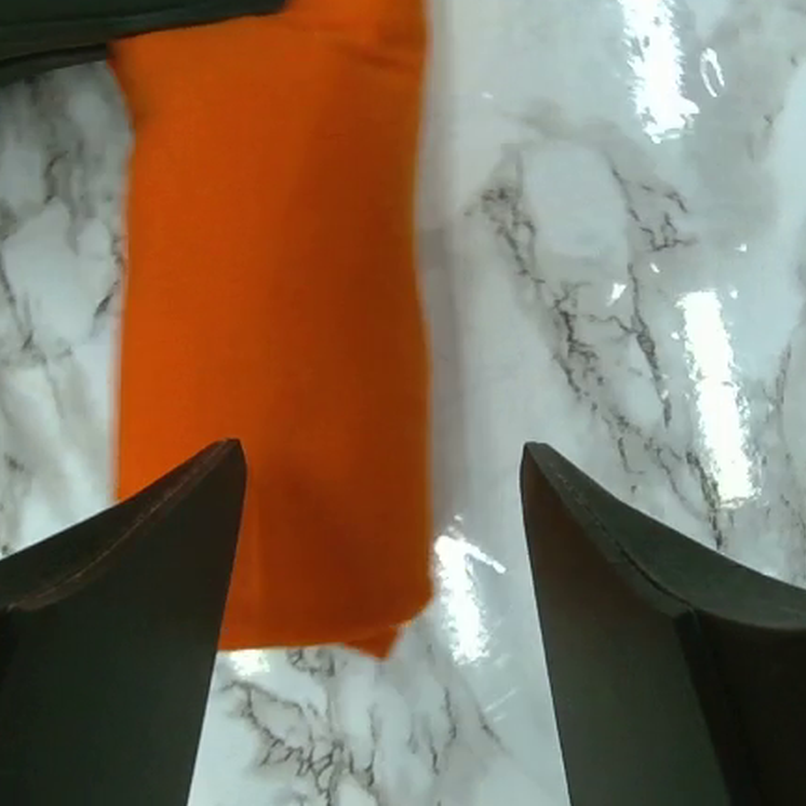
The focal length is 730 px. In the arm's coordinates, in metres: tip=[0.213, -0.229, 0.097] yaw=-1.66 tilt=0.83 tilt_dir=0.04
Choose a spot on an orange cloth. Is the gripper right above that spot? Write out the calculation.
Orange cloth: pixel (274, 326)
Going straight down, the gripper lands at: (413, 424)
Error right in the image ≈ -0.034 m
Error up in the image ≈ 0.028 m
Image right, in the arm's axes = (cos(yaw), sin(yaw)) = (cos(-1.66), sin(-1.66)) = (-0.089, -0.996)
Image up, in the arm's axes = (-sin(yaw), cos(yaw)) = (0.996, -0.089)
Move = error right × image right + error up × image up = -0.034 × (-0.089, -0.996) + 0.028 × (0.996, -0.089) = (0.031, 0.031) m
Target = tip + move = (0.213, -0.229) + (0.031, 0.031) = (0.244, -0.198) m
Length of the move = √(0.031² + 0.031²) = 0.044 m
Lined up (within 0.02 m)? 0.044 ≥ 0.02, so no
